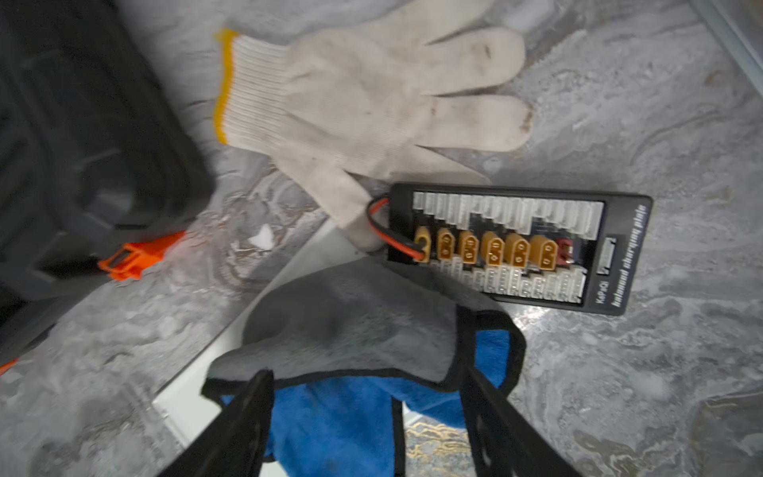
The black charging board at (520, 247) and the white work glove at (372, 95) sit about 13 cm from each other.
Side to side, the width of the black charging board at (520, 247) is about 7 cm.
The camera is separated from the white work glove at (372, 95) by 19 cm.
